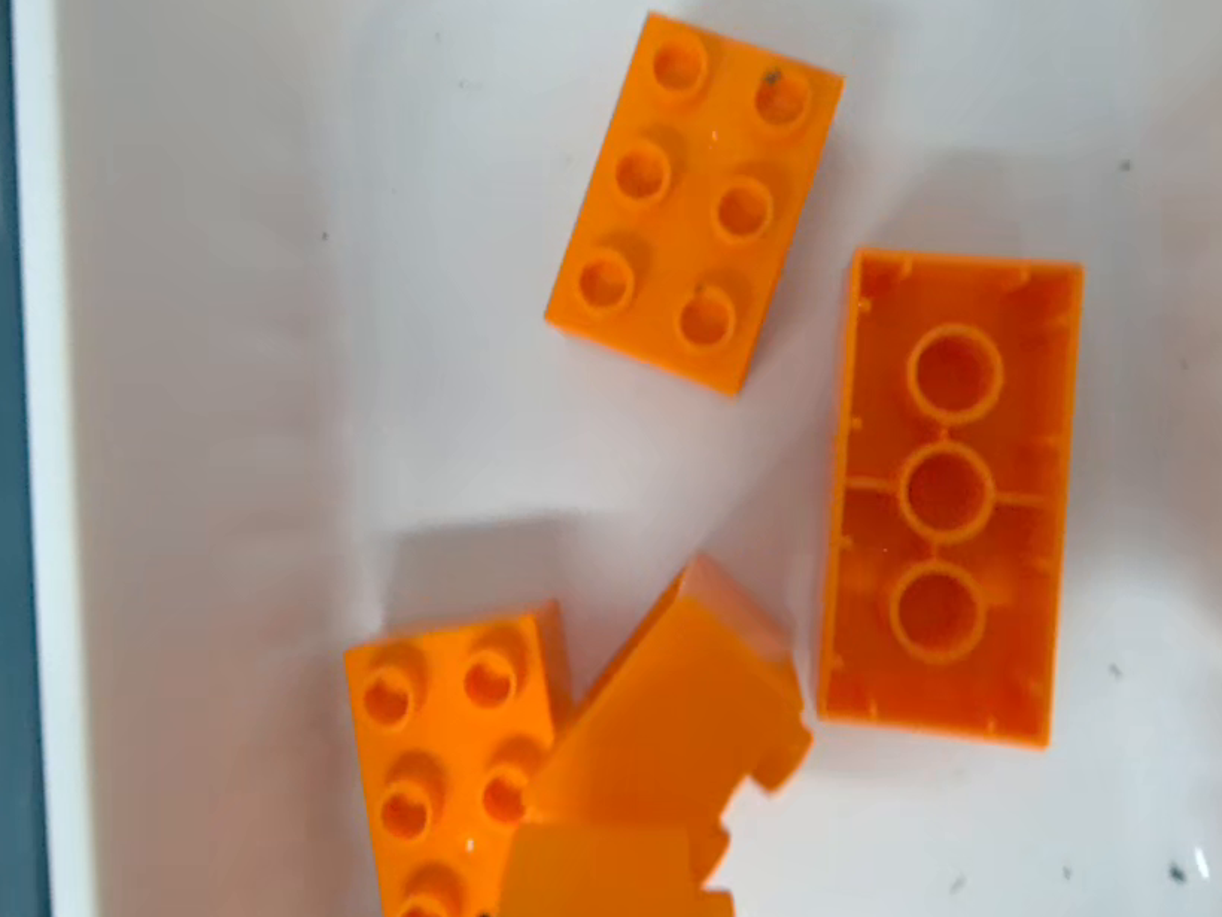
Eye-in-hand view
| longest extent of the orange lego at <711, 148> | 4.7 cm |
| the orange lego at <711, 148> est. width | 3.1 cm |
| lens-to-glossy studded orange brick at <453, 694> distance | 15.5 cm |
